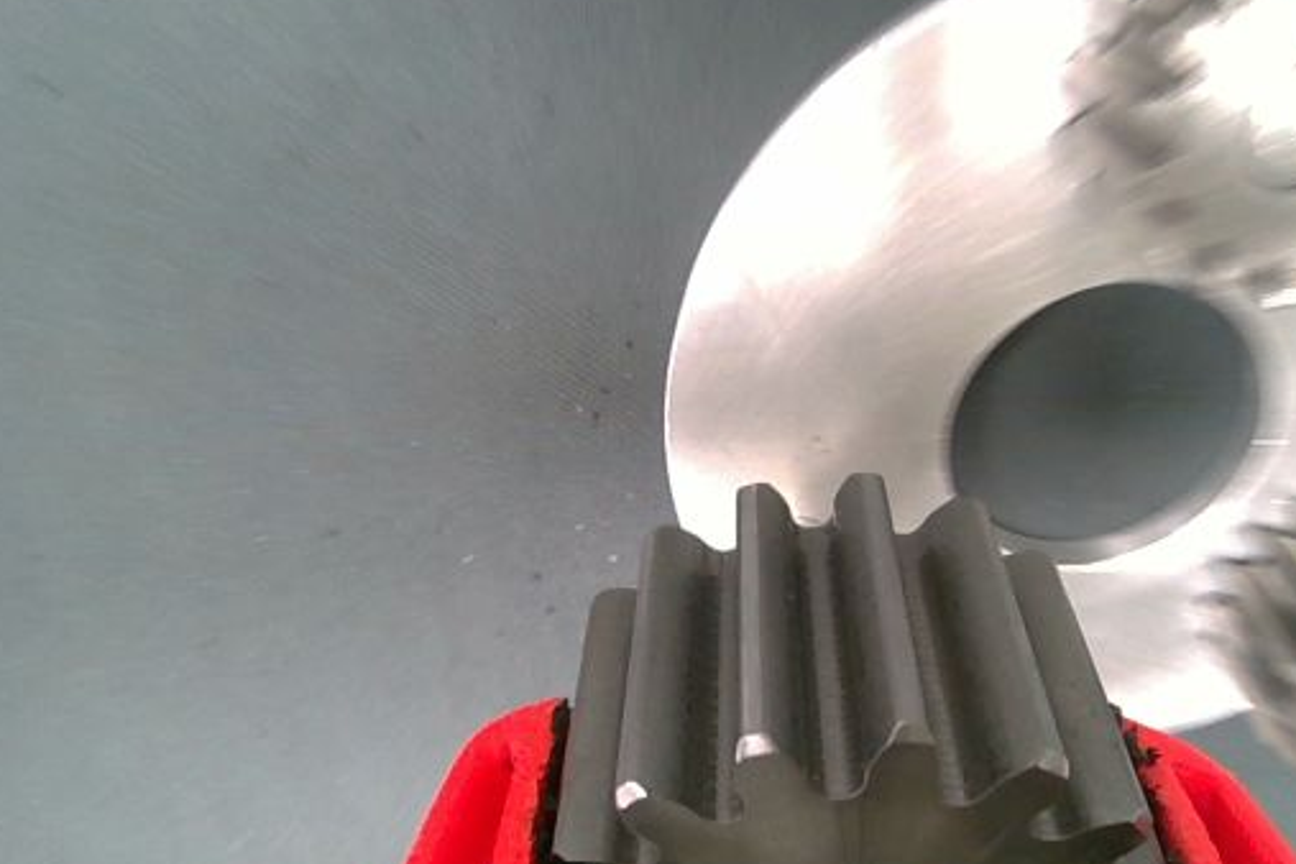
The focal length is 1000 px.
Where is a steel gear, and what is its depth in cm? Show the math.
Location: (852, 780)
Opposite edges: (560, 801), (1125, 749)
Span in pixels = √((1125 - 560)² + (801 - 749)²) = 567 px
Real span ≈ 4.3 cm
Distance = focal length · real span / span in pixels = 1000 · 4.3 / 567 = 7.6 cm
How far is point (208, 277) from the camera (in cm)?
14.8
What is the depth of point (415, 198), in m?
0.142
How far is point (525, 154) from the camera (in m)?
0.139
